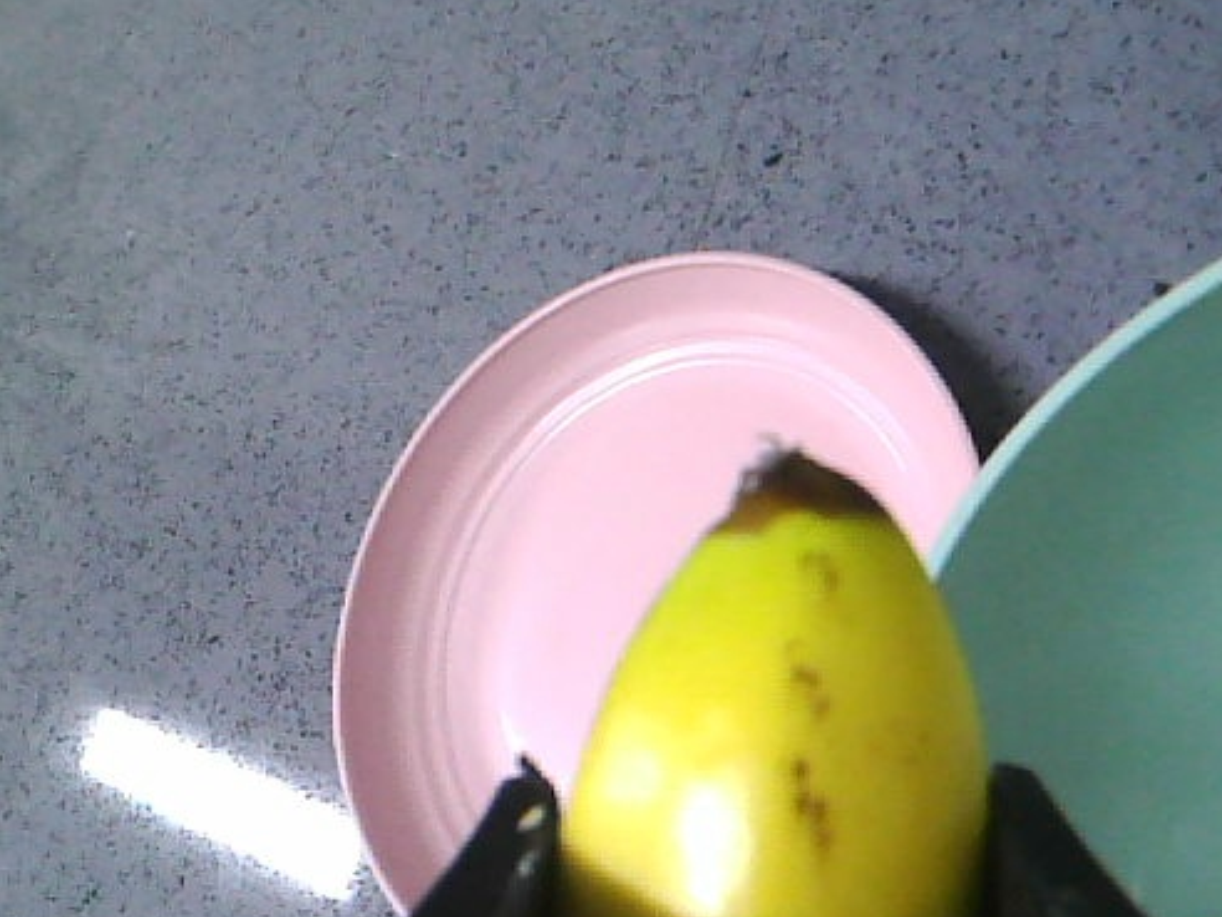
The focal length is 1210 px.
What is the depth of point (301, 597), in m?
0.39
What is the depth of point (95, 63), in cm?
58.4
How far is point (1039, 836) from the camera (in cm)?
9.5
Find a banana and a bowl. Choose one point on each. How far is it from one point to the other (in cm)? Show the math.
Banana: at (773, 826), depth ≈ 8.8 cm
Bowl: at (1220, 565), depth ≈ 21.9 cm
Difference across the image ≈ 8.7 cm
Depth difference = 21.9 - 8.8 = 13.1 cm
Total distance = √(difference across the image² + depth difference²) = √(8.7² + 13.1²) = 15.7 cm
